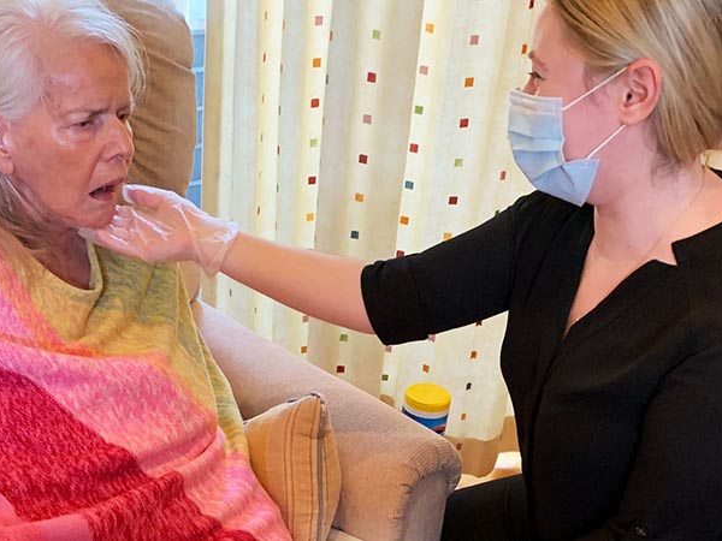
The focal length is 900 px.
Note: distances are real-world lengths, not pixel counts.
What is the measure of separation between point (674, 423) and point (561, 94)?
1.41 ft

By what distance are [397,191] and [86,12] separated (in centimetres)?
97

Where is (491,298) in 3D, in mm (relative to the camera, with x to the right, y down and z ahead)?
(197, 43, 1357)

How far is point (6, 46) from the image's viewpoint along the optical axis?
1083 mm

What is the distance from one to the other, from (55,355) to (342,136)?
0.95m

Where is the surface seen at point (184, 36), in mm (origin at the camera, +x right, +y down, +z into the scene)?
(-280, -372, 1425)

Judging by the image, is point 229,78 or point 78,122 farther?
point 229,78

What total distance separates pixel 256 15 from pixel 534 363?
93 centimetres

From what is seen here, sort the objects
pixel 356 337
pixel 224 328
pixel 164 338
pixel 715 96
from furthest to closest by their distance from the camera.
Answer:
pixel 356 337 → pixel 224 328 → pixel 164 338 → pixel 715 96

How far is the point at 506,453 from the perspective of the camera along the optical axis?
224 centimetres

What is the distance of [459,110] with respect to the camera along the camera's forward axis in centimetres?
189

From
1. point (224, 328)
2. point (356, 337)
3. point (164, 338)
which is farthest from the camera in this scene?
point (356, 337)

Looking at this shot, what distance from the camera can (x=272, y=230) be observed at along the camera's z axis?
2.00m

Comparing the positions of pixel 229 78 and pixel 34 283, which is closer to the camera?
pixel 34 283

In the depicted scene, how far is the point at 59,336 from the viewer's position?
1.18 m

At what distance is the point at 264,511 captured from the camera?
1.24m

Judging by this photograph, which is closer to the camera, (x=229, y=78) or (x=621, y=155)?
(x=621, y=155)

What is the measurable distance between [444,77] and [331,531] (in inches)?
38.2

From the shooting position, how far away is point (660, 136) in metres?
1.11

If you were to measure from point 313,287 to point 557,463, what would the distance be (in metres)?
0.44

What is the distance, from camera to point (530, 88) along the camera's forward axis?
1211mm

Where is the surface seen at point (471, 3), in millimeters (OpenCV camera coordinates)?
(221, -538, 1801)

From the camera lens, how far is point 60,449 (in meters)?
1.13
